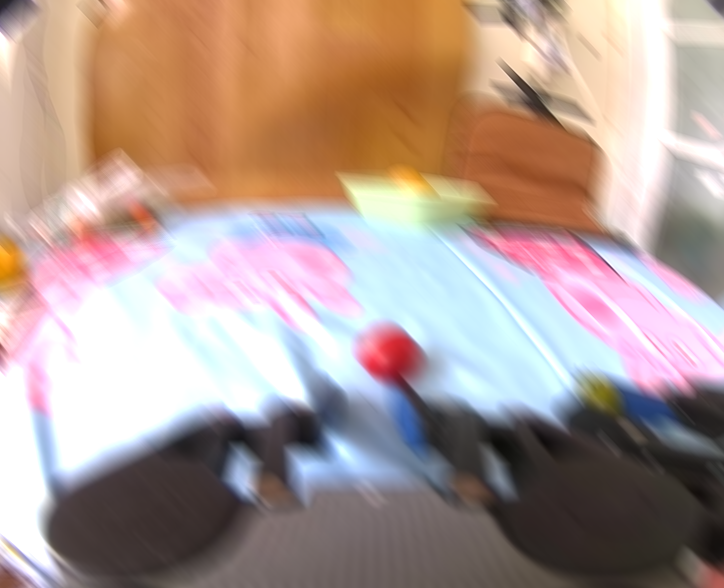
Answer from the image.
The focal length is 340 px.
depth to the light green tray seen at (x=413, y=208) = 0.40 m
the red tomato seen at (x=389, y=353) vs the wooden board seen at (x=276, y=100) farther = the wooden board
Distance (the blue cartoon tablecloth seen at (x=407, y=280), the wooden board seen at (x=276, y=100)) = 0.44 m
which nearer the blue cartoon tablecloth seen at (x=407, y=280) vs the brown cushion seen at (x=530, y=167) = the blue cartoon tablecloth
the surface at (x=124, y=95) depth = 0.41 m
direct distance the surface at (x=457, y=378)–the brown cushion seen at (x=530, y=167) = 0.58 m
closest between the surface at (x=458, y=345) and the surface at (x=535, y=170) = the surface at (x=458, y=345)
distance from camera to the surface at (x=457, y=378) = 0.18 m
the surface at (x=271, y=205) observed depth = 0.57 m
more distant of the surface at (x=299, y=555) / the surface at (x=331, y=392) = the surface at (x=331, y=392)
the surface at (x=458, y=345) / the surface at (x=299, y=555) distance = 0.18 m
